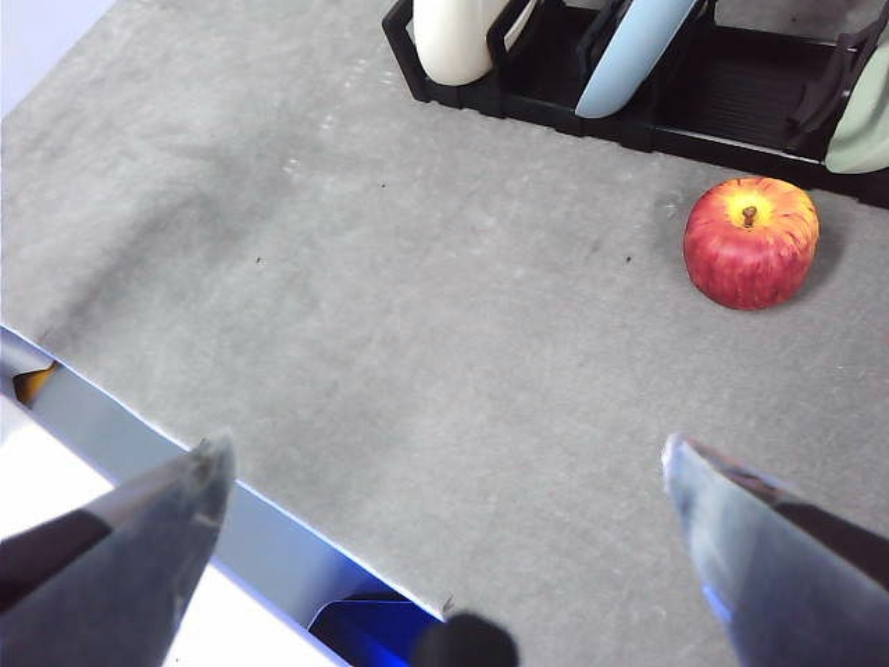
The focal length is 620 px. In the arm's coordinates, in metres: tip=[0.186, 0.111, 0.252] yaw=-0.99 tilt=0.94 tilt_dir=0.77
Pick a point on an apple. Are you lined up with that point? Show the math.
Apple: pixel (752, 229)
Going straight down, the gripper lands at: (564, 612)
Offset right in the image ≈ 0.122 m
Offset up in the image ≈ 0.178 m
Image right, in the arm's axes = (cos(yaw), sin(yaw)) = (cos(-0.99), sin(-0.99)) = (0.549, -0.836)
Image up, in the arm's axes = (-sin(yaw), cos(yaw)) = (0.836, 0.549)
Move = offset right · image right + offset up · image up = 0.122 · (0.549, -0.836) + 0.178 · (0.836, 0.549) = (0.216, -0.004) m
Target = tip + move = (0.186, 0.111) + (0.216, -0.004) = (0.402, 0.107) m
Distance to move = √(0.216² + (-0.004)²) = 0.216 m
Lined up (within 0.02 m)? 0.216 ≥ 0.02, so no
